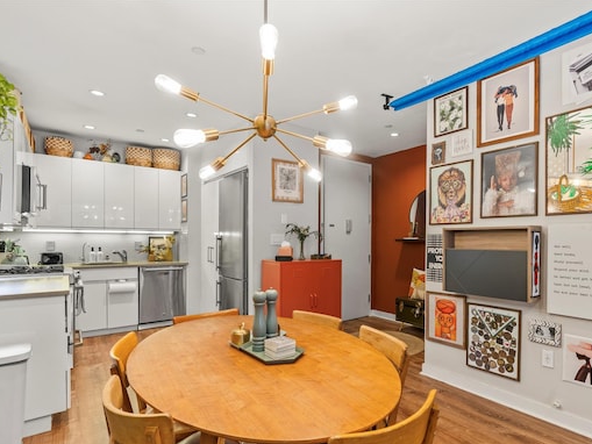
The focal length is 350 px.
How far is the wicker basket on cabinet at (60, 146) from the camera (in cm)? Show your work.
Edges: (43, 144), (73, 148)
True size ≈ 38.9 cm
Size in the image = √((73 - 43)² + (148 - 144)²) = 30 px
Distance = focal length × true size / size in the image = 350 × 38.9 / 30 = 453.8 cm
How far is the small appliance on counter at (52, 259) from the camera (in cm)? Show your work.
Edges: (40, 258), (63, 258)
True size ≈ 28.8 cm
Size in the image = 63 - 40 = 23 px
Distance = focal length × true size / size in the image = 350 × 28.8 / 23 = 438.3 cm
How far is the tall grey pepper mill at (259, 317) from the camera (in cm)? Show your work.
Edges: (260, 290), (258, 351)
True size ≈ 29.9 cm
Size in the image = √((260 - 258)² + (351 - 290)²) = 61 px
Distance = focal length × true size / size in the image = 350 × 29.9 / 61 = 171.6 cm
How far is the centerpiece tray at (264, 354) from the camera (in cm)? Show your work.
Edges: (230, 345), (304, 353)
True size ≈ 34.4 cm
Size in the image = √((304 - 230)² + (353 - 345)²) = 74 px
Distance = focal length × true size / size in the image = 350 × 34.4 / 74 = 162.7 cm
